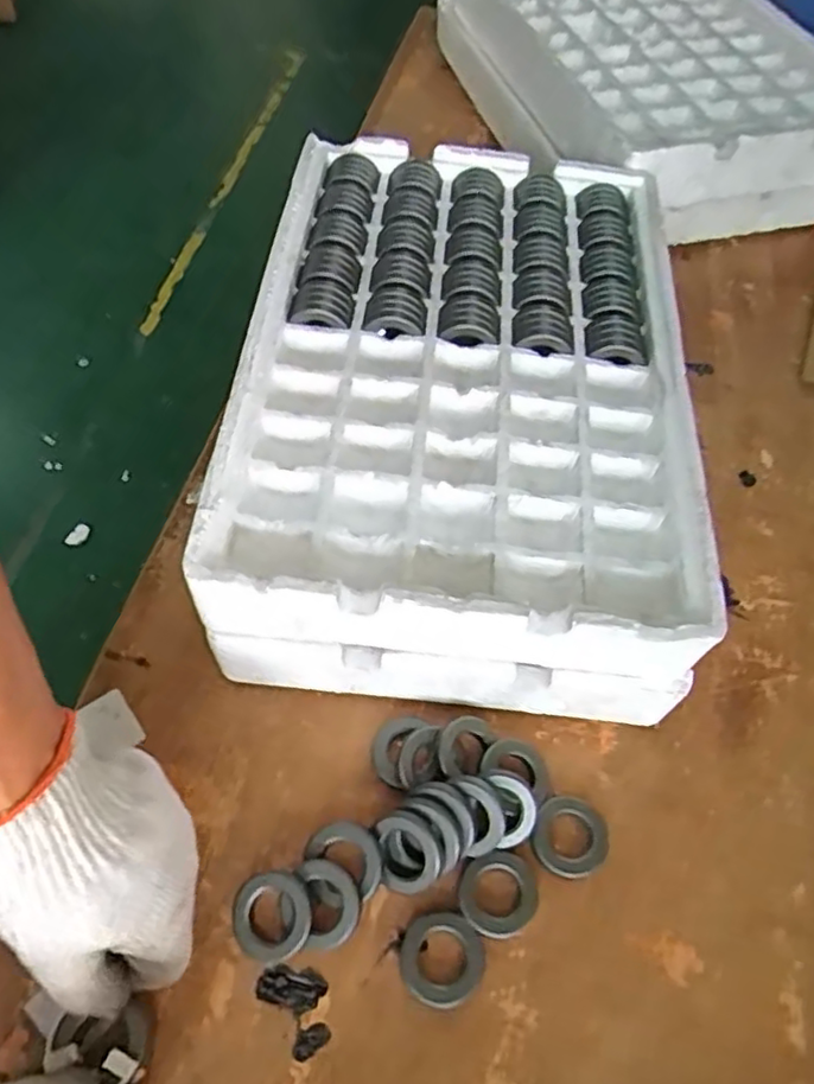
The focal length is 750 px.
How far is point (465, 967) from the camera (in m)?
0.397
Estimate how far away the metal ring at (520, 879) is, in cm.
42.1
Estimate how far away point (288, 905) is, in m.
0.398
